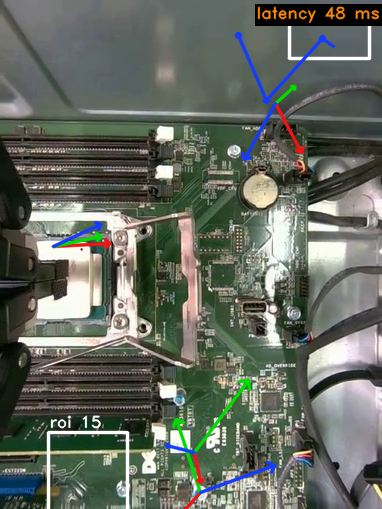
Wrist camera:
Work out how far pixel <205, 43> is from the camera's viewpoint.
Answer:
11.9 cm.
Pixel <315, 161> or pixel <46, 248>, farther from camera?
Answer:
Pixel <315, 161>.
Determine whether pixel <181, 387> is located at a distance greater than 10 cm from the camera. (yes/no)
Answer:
Yes.
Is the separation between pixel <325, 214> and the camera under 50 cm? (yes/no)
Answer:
Yes.
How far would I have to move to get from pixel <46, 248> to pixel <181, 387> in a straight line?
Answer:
10.9 cm.
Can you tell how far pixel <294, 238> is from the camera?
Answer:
18.5 cm.
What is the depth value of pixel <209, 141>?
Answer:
18.3 cm.
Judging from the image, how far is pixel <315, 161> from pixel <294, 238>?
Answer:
5.8 cm.
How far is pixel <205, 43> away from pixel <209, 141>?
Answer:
6.6 cm.
